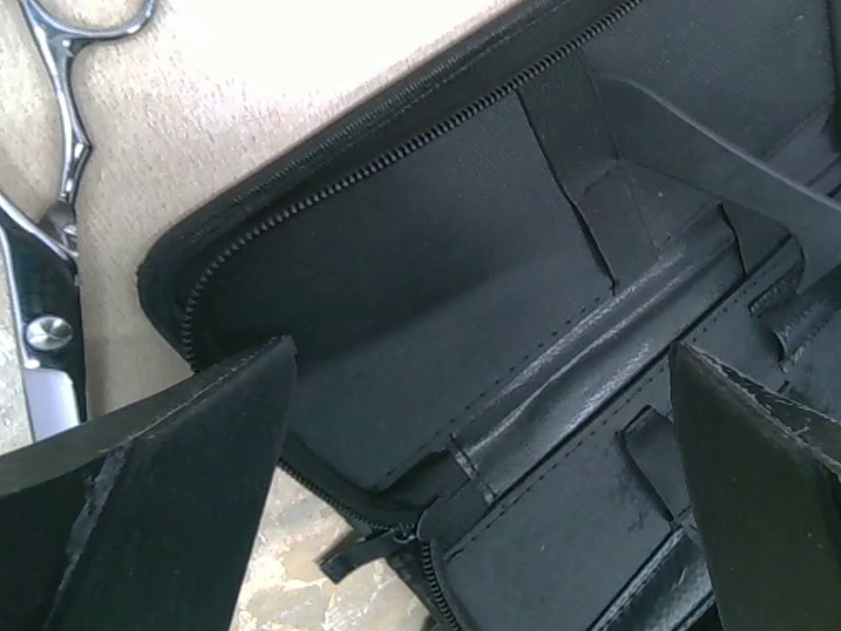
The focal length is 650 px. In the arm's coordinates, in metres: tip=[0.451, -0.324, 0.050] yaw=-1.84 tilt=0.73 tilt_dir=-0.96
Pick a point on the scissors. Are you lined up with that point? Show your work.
Scissors: pixel (37, 246)
Where the gripper would land if lowered straight down: (432, 312)
Gap right in the picture ~ -0.081 m
Gap up in the picture ~ 0.031 m
Picture right, in the arm's axes = (cos(yaw), sin(yaw)) = (cos(-1.84), sin(-1.84)) = (-0.266, -0.964)
Picture up, in the arm's axes = (-sin(yaw), cos(yaw)) = (0.964, -0.266)
Move = gap right * picture right + gap up * picture up = -0.081 * (-0.266, -0.964) + 0.031 * (0.964, -0.266) = (0.051, 0.070) m
New position = tip + move = (0.451, -0.324) + (0.051, 0.070) = (0.502, -0.254) m
Distance to move = sqrt(0.051**2 + 0.070**2) = 0.087 m
Lined up (within 0.02 m)? 0.087 >= 0.02, so no
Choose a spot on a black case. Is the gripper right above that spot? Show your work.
Black case: pixel (483, 281)
Where the gripper would land if lowered straight down: (432, 312)
Gap right in the picture ~ 0.015 m
Gap up in the picture ~ 0.006 m
Picture right, in the arm's axes = (cos(yaw), sin(yaw)) = (cos(-1.84), sin(-1.84)) = (-0.266, -0.964)
Picture up, in the arm's axes = (-sin(yaw), cos(yaw)) = (0.964, -0.266)
Move = gap right * picture right + gap up * picture up = 0.015 * (-0.266, -0.964) + 0.006 * (0.964, -0.266) = (0.002, -0.016) m
New position = tip + move = (0.451, -0.324) + (0.002, -0.016) = (0.453, -0.340) m
Distance to move = sqrt(0.002**2 + (-0.016)**2) = 0.016 m
Lined up (within 0.02 m)? 0.016 < 0.02, so yes
